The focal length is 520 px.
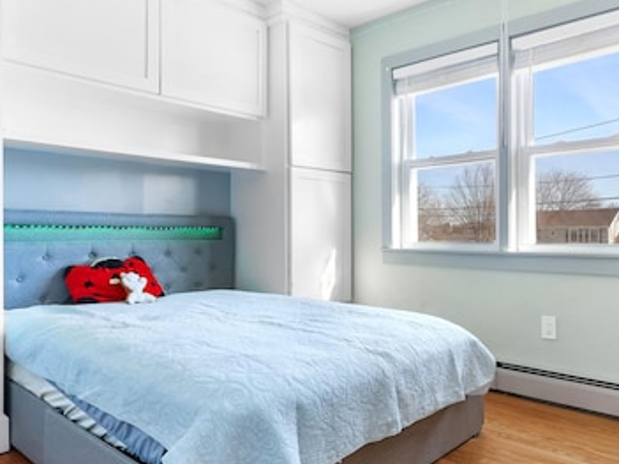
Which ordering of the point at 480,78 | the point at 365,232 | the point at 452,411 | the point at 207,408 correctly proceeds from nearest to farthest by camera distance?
the point at 207,408, the point at 452,411, the point at 480,78, the point at 365,232

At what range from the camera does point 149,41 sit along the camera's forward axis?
3.06 meters

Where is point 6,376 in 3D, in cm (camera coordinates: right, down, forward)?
(-131, 63, 245)

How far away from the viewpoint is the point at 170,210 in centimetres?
352

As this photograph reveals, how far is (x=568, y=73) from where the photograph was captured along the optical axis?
2.77 m

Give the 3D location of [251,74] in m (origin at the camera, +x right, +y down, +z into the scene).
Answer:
(-0.36, -1.03, 3.51)

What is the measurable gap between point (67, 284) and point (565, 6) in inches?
121

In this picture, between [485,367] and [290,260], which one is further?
[290,260]

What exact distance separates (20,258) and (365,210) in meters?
2.12

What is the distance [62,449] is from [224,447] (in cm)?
88

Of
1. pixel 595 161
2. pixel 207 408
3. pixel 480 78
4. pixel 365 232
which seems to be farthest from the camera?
pixel 365 232

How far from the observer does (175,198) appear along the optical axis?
3549 mm

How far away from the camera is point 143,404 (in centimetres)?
151

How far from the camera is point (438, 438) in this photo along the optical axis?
206cm

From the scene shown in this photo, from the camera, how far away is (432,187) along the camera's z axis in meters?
3.46

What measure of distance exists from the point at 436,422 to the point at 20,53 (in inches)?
99.8

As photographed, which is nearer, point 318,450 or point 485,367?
point 318,450

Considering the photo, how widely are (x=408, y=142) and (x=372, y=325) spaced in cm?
184

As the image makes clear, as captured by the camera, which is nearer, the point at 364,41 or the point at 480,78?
the point at 480,78

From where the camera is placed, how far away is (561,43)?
108 inches

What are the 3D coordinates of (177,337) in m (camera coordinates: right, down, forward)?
(-0.47, 0.38, 1.95)

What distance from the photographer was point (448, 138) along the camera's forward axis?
336 cm

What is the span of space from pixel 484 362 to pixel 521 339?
824 mm
